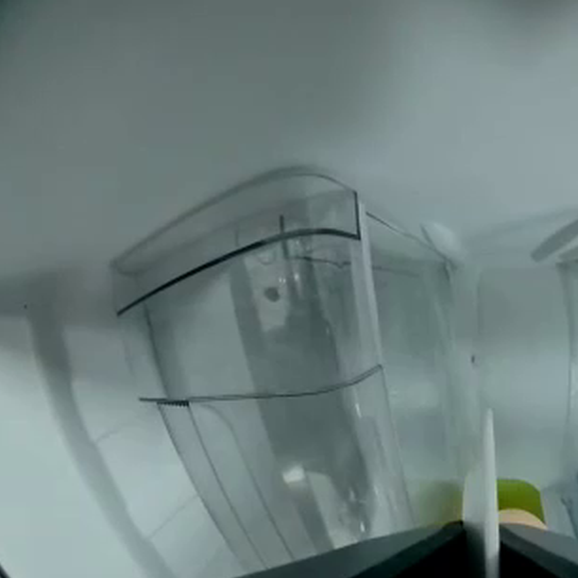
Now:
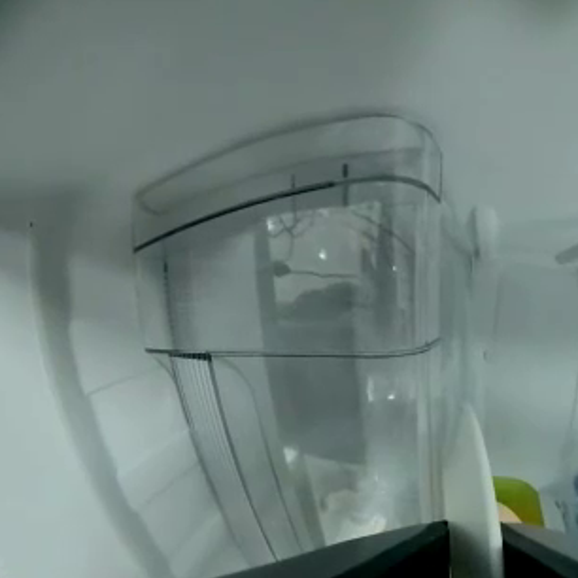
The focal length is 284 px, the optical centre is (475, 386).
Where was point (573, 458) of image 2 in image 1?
[573, 453]
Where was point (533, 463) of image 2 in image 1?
[533, 462]
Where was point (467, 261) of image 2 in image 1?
[441, 271]
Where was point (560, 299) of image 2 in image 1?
[541, 296]
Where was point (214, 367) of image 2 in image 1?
[193, 412]
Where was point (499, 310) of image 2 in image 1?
[482, 314]
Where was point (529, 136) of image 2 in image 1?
[434, 160]
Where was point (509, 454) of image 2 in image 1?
[508, 455]
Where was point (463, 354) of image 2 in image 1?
[445, 363]
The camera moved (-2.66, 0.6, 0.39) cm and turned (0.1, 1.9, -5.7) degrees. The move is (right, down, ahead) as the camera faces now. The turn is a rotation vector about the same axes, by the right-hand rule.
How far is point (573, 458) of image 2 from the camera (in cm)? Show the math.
Match in image 1: (573, 453)
Lens distortion: small
Without the rotation = (573, 453) rotated by (-0.1, -1.9, 5.7) degrees = (556, 462)
Parallax in x = 556 - 573 = -17 px
Pixels from centre = 556 - 475 = 81 px
Depth = (focal length × move right - pixels from centre × move ahead) / parallax = (284 × (-2.66) - 81 × 0.39) / (-17) = (-755.44 - 31.59) / (-17) = -787.03 / (-17) = 46.3 cm
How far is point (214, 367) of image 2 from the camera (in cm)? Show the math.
Match in image 1: (193, 412)
Lens distortion: too large to triangulate
Estimated depth ≈ 8.6 cm
